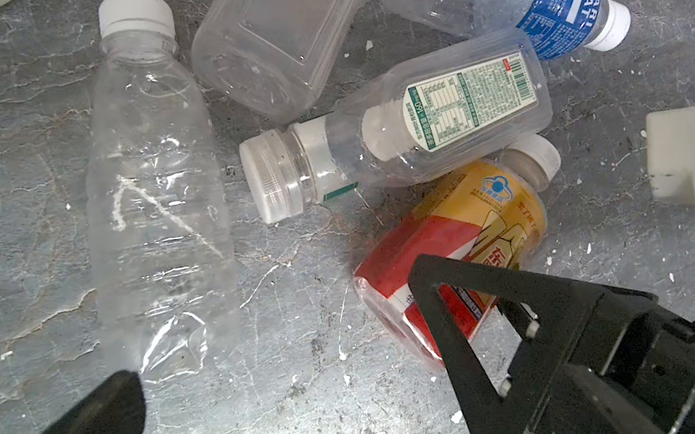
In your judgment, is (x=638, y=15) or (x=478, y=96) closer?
(x=478, y=96)

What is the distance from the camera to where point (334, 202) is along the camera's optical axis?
24.5 centimetres

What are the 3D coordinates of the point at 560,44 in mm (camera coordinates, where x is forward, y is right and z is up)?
(241, 128, 97)

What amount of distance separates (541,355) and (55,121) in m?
0.228

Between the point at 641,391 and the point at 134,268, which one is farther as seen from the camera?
the point at 134,268

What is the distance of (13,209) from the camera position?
0.197 metres

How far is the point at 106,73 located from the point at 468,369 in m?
0.190

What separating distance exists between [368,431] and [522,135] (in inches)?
6.91

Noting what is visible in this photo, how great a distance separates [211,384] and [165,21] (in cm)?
17.0

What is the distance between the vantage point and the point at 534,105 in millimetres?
213

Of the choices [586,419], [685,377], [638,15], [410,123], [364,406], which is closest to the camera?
[586,419]

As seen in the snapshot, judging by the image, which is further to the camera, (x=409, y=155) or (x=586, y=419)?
(x=409, y=155)

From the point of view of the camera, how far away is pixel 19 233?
0.651 ft

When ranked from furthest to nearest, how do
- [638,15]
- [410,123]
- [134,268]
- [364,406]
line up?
[638,15] > [364,406] > [410,123] > [134,268]

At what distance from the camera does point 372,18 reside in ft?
0.816

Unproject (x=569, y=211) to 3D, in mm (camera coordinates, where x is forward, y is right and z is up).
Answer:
(300, 158, 5)

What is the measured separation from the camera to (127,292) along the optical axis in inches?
6.62

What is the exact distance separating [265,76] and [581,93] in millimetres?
245

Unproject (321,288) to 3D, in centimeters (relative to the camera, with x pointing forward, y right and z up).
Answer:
(24.4, -1.5, -3.6)

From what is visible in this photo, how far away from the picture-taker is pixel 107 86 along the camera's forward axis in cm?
17.8

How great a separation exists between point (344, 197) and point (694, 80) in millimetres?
324

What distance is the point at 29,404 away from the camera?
8.00 inches

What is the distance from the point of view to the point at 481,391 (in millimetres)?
159
